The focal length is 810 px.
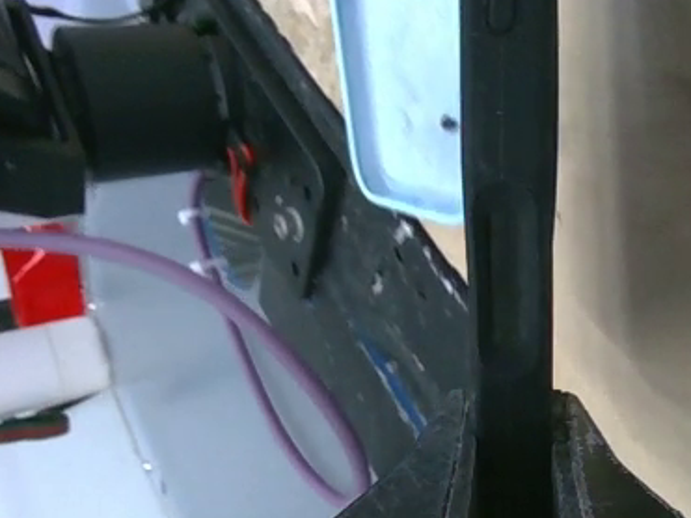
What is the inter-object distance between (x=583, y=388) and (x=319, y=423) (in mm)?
187

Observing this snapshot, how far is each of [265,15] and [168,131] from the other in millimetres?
61

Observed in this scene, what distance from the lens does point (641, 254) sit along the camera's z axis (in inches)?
7.00

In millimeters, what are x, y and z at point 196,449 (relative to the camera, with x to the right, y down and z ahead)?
(-104, 138, 610)

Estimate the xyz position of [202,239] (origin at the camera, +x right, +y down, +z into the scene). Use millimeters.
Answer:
(-73, -10, 462)

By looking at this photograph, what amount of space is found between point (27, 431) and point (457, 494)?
810 mm

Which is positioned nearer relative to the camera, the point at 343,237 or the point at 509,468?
the point at 509,468

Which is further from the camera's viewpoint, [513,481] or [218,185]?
[218,185]

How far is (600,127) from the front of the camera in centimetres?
18.3

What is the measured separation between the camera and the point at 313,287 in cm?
34.3

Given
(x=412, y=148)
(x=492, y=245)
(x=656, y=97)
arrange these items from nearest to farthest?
(x=492, y=245)
(x=656, y=97)
(x=412, y=148)

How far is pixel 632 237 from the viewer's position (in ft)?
0.589

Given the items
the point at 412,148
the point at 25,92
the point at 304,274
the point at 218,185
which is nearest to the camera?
the point at 412,148

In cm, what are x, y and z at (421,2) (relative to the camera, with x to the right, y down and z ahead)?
(2.2, -7.2, 23.4)

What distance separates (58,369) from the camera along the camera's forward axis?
2.740 ft

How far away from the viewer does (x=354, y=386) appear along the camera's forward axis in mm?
328

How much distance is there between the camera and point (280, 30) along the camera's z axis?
338mm

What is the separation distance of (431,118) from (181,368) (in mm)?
394

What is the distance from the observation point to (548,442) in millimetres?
109

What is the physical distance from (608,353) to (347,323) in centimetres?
14.5

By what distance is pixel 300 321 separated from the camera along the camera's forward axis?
365mm

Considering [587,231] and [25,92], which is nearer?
[587,231]

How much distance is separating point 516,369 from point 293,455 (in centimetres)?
30.6
